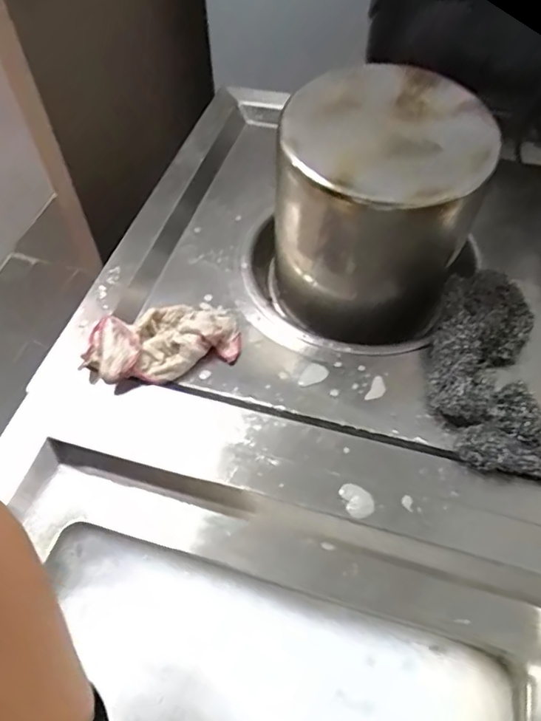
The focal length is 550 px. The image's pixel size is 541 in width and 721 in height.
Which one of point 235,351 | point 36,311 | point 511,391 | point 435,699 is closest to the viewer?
point 435,699

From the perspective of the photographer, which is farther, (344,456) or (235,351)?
(235,351)

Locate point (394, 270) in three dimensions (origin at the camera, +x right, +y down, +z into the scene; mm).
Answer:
(138, -101, 614)

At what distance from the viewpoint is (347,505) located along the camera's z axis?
473 millimetres

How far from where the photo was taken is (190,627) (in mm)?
470

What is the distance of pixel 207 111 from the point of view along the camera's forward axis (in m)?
0.842

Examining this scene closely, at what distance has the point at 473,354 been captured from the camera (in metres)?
0.541

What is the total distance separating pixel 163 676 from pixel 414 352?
0.381 metres

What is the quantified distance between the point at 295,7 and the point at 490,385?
21.70 inches

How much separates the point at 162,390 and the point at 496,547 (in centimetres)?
33.3

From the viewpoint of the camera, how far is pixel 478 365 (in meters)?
0.543

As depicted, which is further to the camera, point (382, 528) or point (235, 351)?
point (235, 351)

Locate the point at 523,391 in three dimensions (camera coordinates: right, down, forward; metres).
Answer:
(0.235, 0.029, 0.514)

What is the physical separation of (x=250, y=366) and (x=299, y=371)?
0.054 metres

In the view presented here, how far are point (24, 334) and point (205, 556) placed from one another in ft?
4.519

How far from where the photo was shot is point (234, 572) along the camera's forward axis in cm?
47.8

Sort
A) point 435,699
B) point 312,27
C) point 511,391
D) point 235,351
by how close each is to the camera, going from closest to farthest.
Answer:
point 435,699 → point 511,391 → point 235,351 → point 312,27

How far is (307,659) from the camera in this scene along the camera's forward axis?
1.470 feet

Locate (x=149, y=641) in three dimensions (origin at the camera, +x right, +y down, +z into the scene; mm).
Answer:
(-103, 240, 471)

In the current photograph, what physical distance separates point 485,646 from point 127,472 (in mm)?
332

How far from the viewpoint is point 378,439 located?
529 mm

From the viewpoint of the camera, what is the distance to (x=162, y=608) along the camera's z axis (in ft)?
1.574
